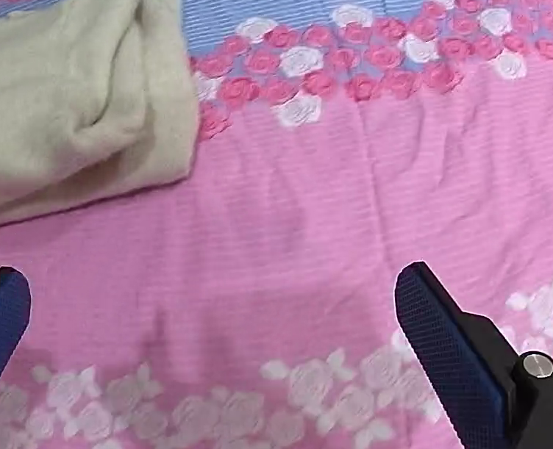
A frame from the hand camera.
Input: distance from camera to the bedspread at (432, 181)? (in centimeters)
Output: about 28.2 cm
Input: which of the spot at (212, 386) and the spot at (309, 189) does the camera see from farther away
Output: the spot at (309, 189)
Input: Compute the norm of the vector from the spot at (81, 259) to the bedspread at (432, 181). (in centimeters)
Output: about 23.4 cm
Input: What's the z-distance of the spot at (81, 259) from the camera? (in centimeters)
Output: about 28.3 cm
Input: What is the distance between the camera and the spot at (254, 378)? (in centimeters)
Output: about 24.0 cm
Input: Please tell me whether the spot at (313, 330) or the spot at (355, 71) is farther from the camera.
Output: the spot at (355, 71)
